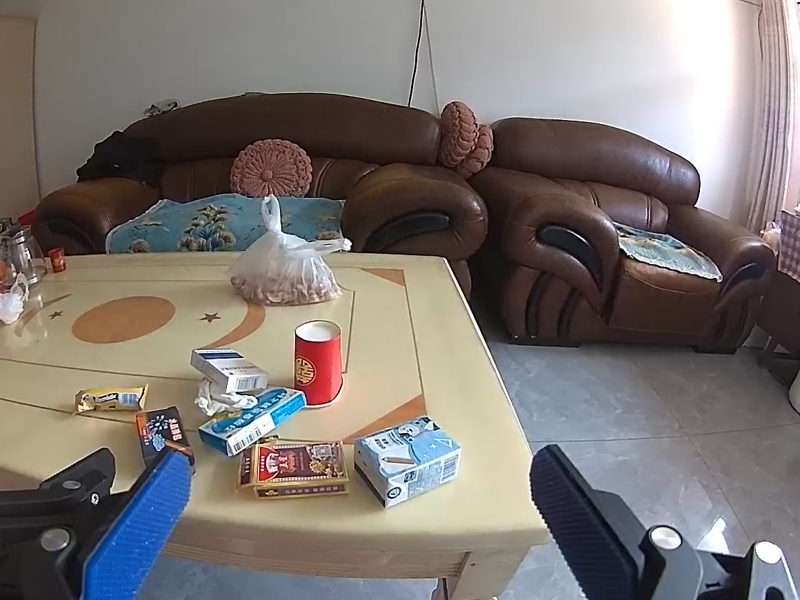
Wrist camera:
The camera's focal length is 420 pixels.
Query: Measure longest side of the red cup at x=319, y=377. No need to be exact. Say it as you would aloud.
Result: Four inches
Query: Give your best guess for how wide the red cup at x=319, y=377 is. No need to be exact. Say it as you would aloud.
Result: Two inches
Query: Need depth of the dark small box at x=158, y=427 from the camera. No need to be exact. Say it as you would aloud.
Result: Sixteen inches
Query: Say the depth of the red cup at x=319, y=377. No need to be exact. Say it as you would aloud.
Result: Nineteen inches
